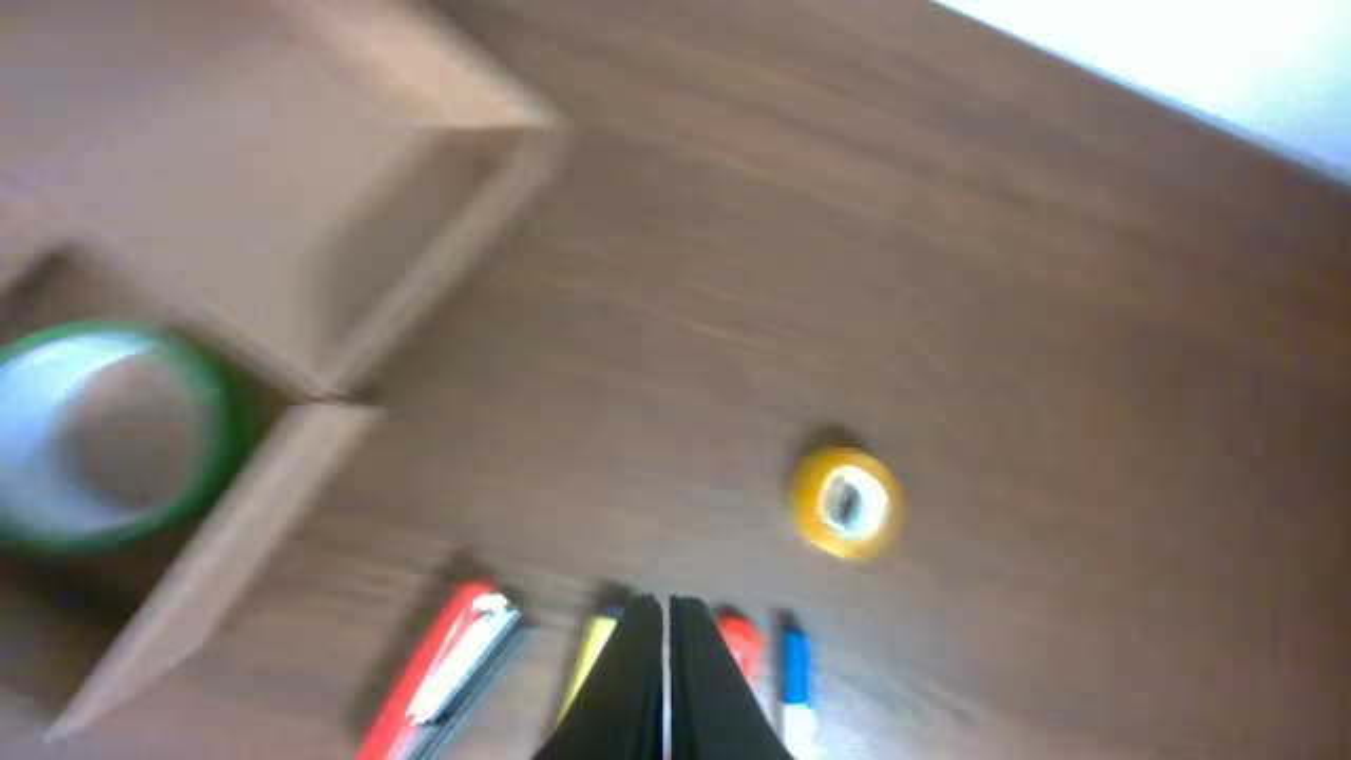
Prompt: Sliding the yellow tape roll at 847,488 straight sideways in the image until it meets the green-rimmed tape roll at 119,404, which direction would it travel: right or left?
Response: left

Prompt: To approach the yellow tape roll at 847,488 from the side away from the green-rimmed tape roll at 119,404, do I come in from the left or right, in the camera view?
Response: right

